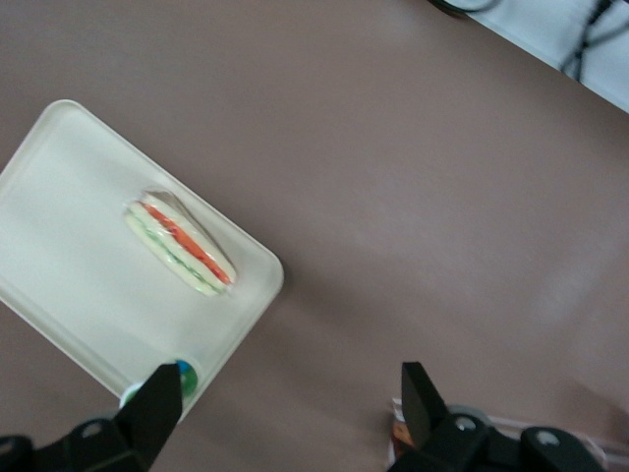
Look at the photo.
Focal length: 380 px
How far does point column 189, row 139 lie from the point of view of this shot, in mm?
about 475 millimeters
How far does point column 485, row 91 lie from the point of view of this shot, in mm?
about 448 millimeters
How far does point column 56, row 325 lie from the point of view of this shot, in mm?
about 489 millimeters
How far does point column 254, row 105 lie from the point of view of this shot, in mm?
about 469 millimeters
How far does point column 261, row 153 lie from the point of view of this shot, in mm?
about 469 millimeters
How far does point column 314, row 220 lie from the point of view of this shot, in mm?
about 465 millimeters
